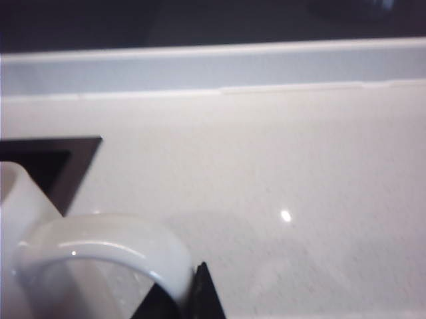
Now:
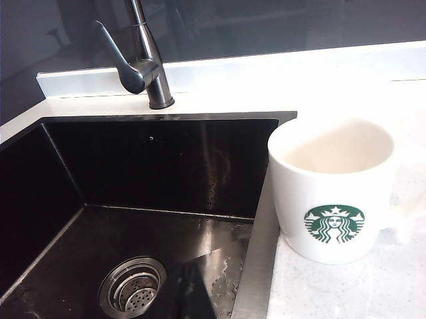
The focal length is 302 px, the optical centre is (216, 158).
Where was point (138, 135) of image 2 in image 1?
out of view
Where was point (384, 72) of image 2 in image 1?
[217, 87]
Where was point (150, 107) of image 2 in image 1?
out of view
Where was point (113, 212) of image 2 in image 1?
out of view
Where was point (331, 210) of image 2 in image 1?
out of view
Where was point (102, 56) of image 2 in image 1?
out of view
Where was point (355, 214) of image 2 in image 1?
out of view
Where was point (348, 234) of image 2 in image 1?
out of view
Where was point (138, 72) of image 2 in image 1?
out of view
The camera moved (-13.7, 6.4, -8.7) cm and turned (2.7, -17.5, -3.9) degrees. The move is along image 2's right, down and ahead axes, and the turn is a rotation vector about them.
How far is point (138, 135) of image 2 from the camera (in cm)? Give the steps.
Same point in image 1: out of view, so can't triangulate
Depth by eye ≈ 51.8 cm
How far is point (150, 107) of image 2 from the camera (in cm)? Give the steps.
Same point in image 1: out of view, so can't triangulate
Depth by eye ≈ 56.5 cm
